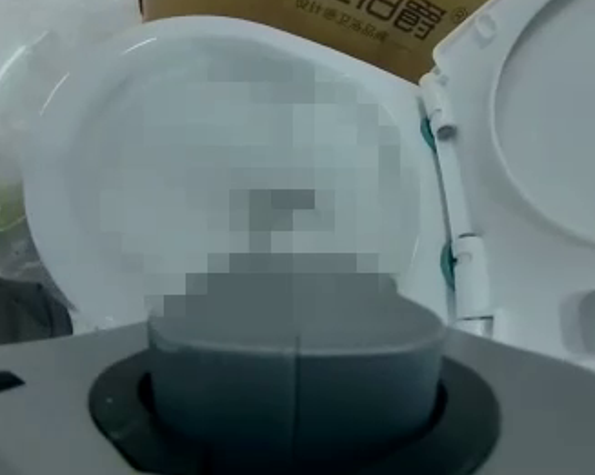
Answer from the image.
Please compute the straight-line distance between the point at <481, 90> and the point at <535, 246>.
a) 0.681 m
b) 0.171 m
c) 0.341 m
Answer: b
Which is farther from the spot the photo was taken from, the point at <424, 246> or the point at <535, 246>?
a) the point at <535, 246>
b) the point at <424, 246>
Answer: b
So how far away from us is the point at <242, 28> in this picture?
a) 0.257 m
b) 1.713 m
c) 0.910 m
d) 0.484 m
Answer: a
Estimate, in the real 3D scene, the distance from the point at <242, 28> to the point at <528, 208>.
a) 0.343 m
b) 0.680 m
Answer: a
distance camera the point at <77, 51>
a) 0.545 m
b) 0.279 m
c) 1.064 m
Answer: a
